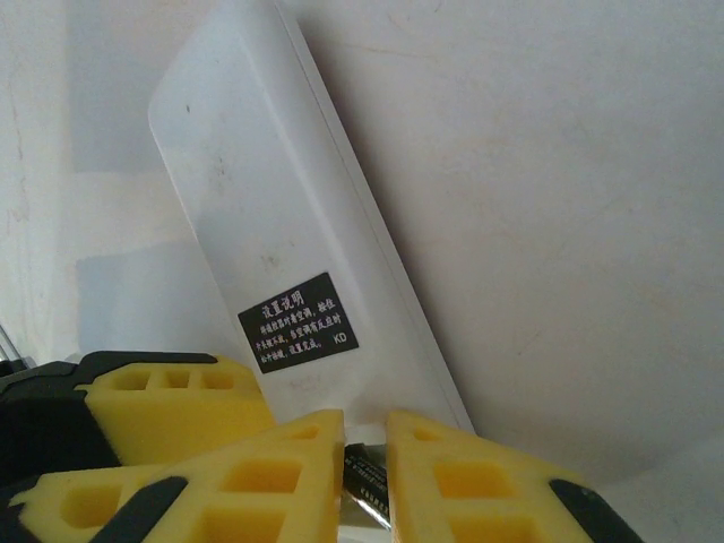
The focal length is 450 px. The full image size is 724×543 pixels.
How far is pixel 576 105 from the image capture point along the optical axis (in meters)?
0.073

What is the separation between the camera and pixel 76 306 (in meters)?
0.261

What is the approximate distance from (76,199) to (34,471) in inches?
6.07

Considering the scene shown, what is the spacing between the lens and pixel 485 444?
74mm

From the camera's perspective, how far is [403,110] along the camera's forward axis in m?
0.093

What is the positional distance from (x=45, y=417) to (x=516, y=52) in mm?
140

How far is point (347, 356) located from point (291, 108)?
0.053 m

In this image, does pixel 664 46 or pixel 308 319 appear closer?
pixel 664 46

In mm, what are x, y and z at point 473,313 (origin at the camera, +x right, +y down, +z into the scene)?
(24, 9, 92)

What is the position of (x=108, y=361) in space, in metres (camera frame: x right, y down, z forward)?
(-0.077, 0.027, 0.134)

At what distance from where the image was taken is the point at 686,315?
6.8 cm

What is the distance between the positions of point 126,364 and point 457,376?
10.0cm

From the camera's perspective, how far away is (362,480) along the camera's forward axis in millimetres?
98

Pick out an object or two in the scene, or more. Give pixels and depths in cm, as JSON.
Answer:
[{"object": "battery", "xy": [364, 481], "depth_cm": 9.8}]

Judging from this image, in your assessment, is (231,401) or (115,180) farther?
(115,180)

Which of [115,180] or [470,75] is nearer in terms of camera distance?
[470,75]

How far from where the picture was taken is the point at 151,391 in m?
0.124

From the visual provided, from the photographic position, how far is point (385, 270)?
0.087 meters
